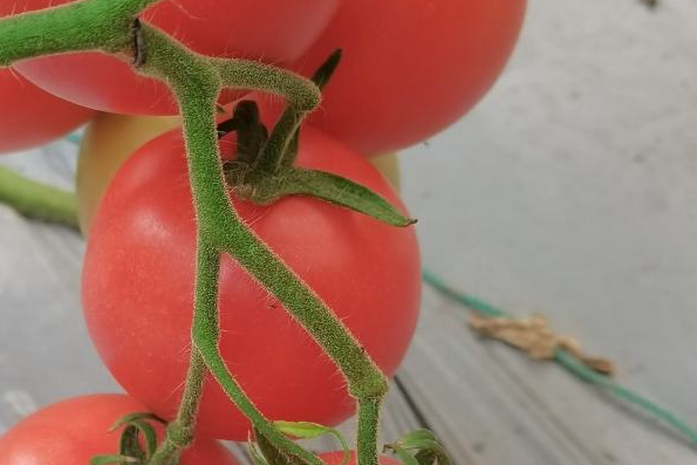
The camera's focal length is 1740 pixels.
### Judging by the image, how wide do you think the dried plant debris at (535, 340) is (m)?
approximately 0.012 m

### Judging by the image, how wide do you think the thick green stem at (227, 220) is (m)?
approximately 0.007 m

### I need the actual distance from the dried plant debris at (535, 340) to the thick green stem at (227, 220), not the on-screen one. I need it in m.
approximately 0.209 m

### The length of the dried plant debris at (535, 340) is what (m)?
approximately 0.042 m

